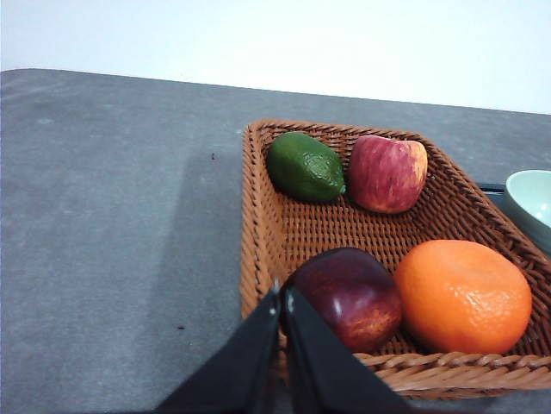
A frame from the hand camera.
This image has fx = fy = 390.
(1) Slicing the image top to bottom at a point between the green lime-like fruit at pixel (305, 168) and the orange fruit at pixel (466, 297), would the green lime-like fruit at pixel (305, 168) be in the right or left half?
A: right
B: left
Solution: B
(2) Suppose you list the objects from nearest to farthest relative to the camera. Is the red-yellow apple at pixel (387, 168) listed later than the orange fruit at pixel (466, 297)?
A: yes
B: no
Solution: A
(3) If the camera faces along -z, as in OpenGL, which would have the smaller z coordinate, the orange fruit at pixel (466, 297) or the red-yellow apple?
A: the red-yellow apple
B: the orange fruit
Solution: A
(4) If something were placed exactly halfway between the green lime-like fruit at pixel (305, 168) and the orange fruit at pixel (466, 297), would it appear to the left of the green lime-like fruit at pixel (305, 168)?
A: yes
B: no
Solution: B
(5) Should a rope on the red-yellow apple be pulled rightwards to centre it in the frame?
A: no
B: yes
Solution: A
